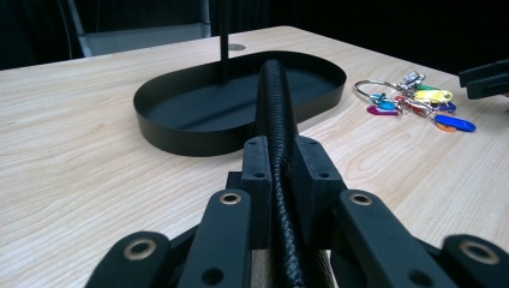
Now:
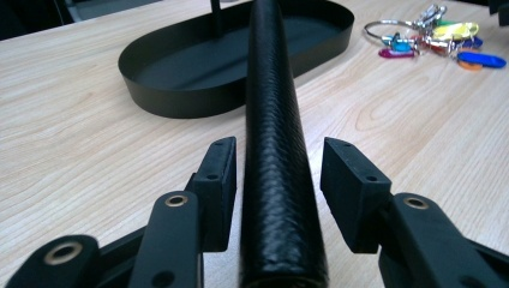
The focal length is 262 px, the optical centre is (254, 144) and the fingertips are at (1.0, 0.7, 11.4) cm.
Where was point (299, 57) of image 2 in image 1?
[297, 106]
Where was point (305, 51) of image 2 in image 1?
[302, 101]
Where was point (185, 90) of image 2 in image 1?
[191, 129]
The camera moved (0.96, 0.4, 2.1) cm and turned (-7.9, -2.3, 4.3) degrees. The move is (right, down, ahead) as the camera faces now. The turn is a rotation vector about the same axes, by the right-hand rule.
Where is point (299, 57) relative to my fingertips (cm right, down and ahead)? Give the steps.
Same point in image 1: (297, 106)
Lens distortion: small
Corrected for the turn = (297, 106) rotated by (7.9, 2.3, -4.3) degrees = (305, 64)
Disparity in y = 64 - 57 = 7 px, too small to triangulate
Depth by eye ~ 26.7 cm
Right of the camera = (x - centre x) * depth / focal length = (299 - 254) * 26.7 / 262 = 4.6 cm
Down from the camera = (y - centre y) * depth / focal length = (57 - 144) * 26.7 / 262 = -8.9 cm
From the fingertips = (right, down, depth) - fingertips = (4.6, -8.9, 26.7) - (1.0, 0.7, 11.4) = (3.6, -9.6, 15.3) cm
Between the fingers? no
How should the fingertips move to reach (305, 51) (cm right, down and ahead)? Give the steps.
Same point in image 1: (302, 101)
Lens distortion: small
Corrected for the turn = (302, 101) rotated by (7.9, 2.3, -4.3) degrees = (310, 58)
Disparity in y = 58 - 51 = 7 px, too small to triangulate
Depth by eye ~ 26.7 cm
Right of the camera = (x - centre x) * depth / focal length = (305 - 254) * 26.7 / 262 = 5.2 cm
Down from the camera = (y - centre y) * depth / focal length = (51 - 144) * 26.7 / 262 = -9.5 cm
From the fingertips = (right, down, depth) - fingertips = (5.2, -9.5, 26.7) - (1.0, 0.7, 11.4) = (4.2, -10.2, 15.3) cm
Between the fingers? no
